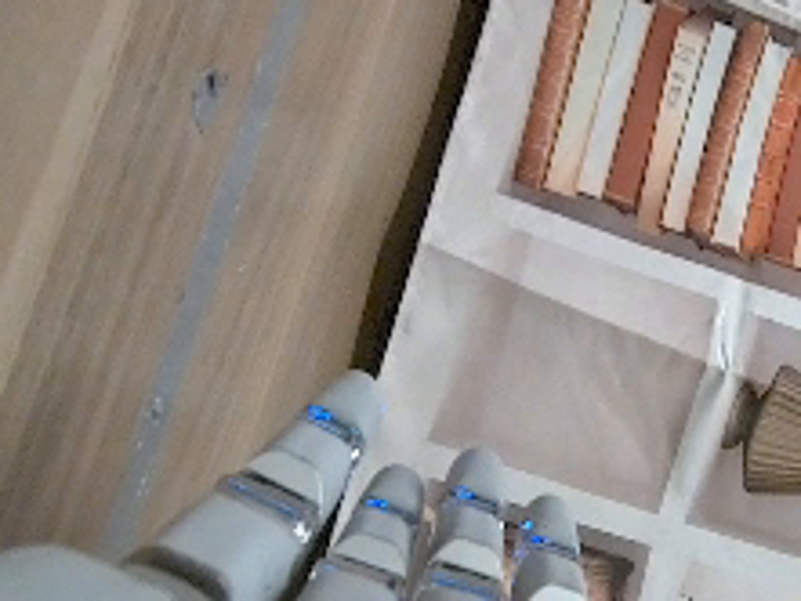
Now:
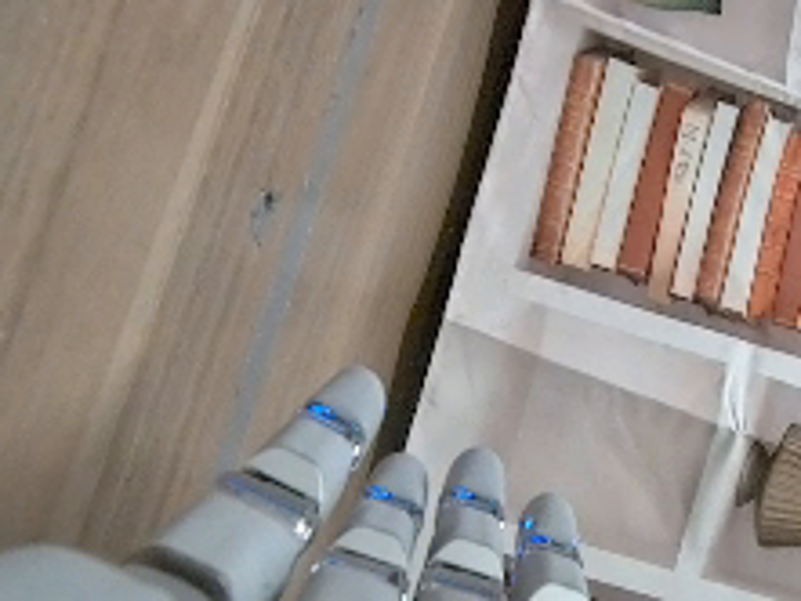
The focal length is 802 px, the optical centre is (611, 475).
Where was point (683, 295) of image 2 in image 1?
[673, 226]
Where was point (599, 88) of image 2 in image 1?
[589, 3]
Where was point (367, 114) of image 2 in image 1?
[331, 3]
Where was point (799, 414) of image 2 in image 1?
[791, 355]
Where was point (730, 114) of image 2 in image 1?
[727, 35]
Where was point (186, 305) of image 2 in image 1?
[114, 189]
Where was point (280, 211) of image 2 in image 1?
[227, 98]
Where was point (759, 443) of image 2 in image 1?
[749, 384]
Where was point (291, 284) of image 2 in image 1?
[244, 184]
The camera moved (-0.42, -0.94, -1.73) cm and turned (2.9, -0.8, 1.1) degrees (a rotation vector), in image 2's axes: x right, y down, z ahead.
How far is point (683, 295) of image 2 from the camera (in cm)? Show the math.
In image 1: (673, 226)
Lens distortion: small, but non-square pixels can throw off triangulation
Depth ≈ 51.7 cm
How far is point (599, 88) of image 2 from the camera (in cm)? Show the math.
In image 1: (589, 3)
Lens distortion: small, but non-square pixels can throw off triangulation
Depth ≈ 51.5 cm
